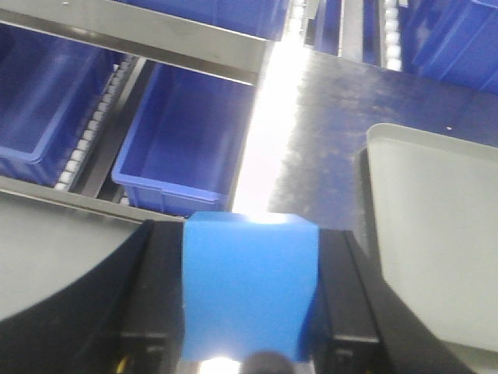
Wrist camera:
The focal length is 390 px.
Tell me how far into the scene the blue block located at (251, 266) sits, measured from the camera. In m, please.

about 0.094 meters

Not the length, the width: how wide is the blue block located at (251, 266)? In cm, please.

about 3.2 centimeters

